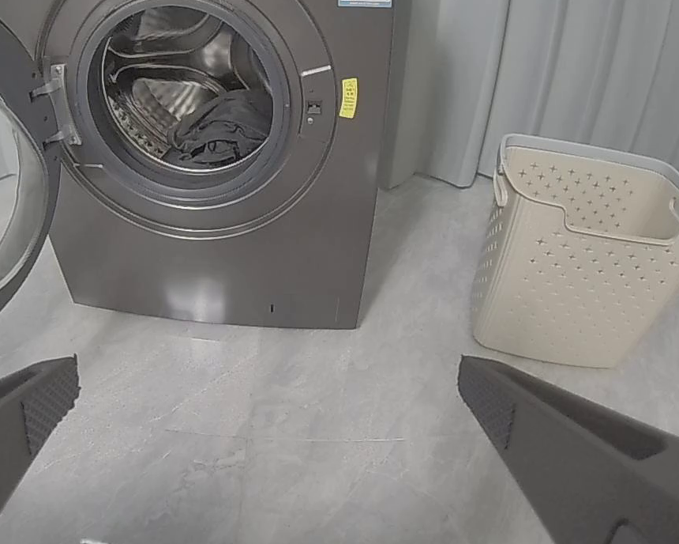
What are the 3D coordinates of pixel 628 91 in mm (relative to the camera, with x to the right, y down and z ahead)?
(953, -502, 1116)

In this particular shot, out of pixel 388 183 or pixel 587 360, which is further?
pixel 388 183

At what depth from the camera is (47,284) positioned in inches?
32.50

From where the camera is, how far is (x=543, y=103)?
1.122 meters

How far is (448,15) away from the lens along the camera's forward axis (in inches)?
37.94

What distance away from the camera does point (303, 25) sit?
44.6cm

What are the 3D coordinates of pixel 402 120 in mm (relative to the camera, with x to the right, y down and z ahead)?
(184, -410, 1095)

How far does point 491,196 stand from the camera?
4.145 ft

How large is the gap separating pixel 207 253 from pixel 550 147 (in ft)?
2.271

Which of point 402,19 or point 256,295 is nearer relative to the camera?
point 256,295

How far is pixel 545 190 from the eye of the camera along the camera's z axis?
82.5cm

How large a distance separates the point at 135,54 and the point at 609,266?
0.969 m

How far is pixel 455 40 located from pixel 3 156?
150.7cm

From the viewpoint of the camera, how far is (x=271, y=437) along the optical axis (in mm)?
668

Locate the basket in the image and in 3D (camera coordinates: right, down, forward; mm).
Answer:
[590,247], at (402, -20, 627)

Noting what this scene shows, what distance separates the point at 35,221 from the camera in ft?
1.605

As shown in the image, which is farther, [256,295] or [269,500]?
[256,295]

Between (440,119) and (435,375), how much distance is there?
0.748 m
